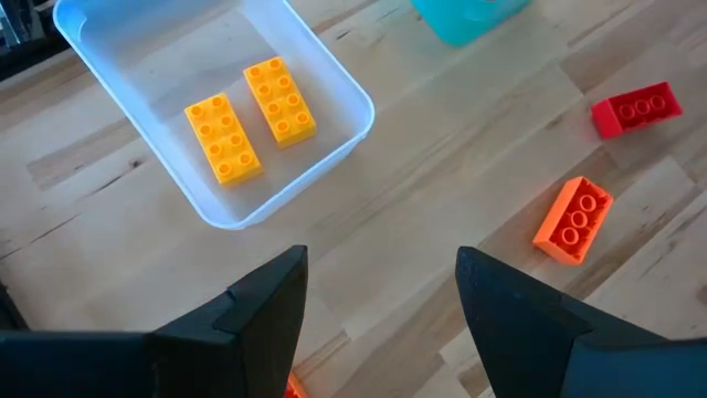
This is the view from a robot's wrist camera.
Input: To drag the orange block seen at column 576, row 217 away from the yellow studded block seen at column 271, row 82, should I pull it rightward in the picture?
Options: no | yes
Output: yes
Input: An instruction says 'move ___ from the orange block seen at column 576, row 217 to reach the yellow studded block seen at column 271, row 82' in the camera's view. Which word would make it wrong, right or left?
Options: right | left
Output: right
Input: Cropping away the lower part of the picture bit by bit, which of the yellow studded block seen at column 271, row 82 or the orange block seen at column 576, row 217 is the last to remain?
Options: the orange block | the yellow studded block
Output: the yellow studded block
